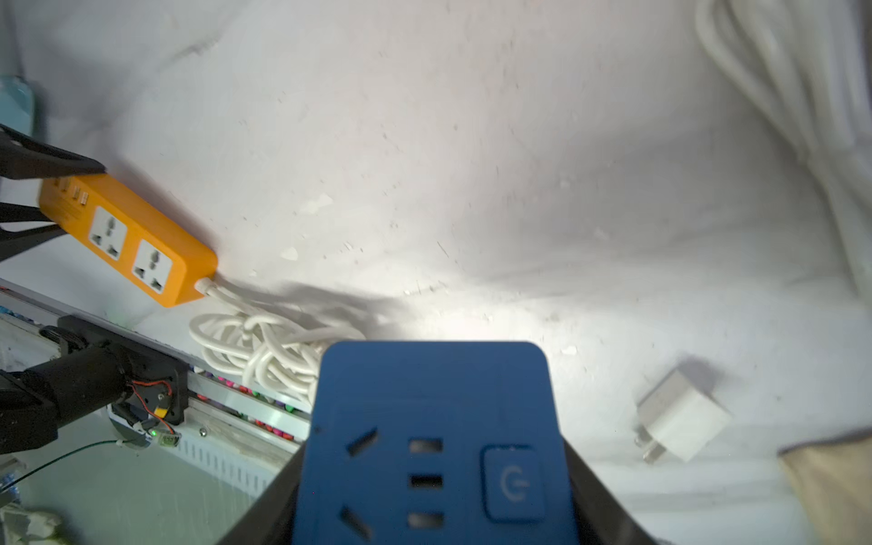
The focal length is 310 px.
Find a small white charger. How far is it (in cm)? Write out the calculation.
Position in the image: (679, 424)
Endpoints: (643, 450), (706, 391)
Size in the image = sqrt((706 - 643)^2 + (450 - 391)^2) = 86 px
True size: about 5.0 cm
Distance from the camera = focal length * true size / size in the image = 310 * 5.0 / 86 = 18.0 cm
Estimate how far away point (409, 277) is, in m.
0.227
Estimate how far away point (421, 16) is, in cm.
19.3
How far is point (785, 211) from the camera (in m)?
0.157
